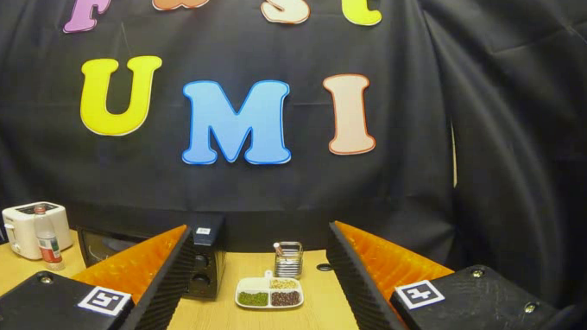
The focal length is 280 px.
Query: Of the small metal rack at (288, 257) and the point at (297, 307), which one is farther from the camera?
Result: Probably the small metal rack at (288, 257).
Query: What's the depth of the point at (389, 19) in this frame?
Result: That's 843 millimeters.
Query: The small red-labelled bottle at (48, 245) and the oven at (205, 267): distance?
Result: Roughly 428 millimeters in a straight line.
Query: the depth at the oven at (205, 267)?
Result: Looks like 537 millimeters.
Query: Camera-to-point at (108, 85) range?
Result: The point at (108, 85) sits about 710 millimeters away.
